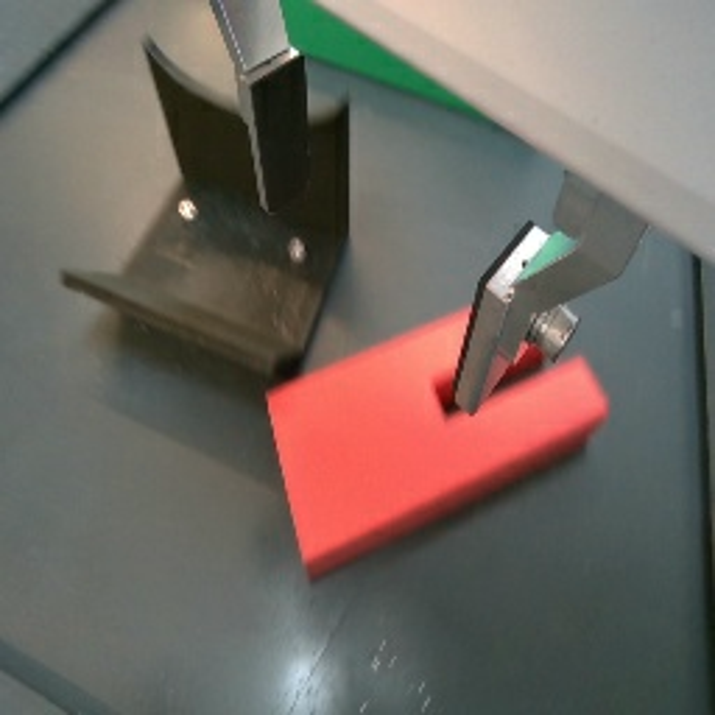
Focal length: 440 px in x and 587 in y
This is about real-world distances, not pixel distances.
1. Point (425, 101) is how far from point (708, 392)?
0.238 m
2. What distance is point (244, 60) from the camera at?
0.150 m
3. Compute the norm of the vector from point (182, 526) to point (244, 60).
0.154 m
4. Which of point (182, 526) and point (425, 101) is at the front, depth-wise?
point (182, 526)
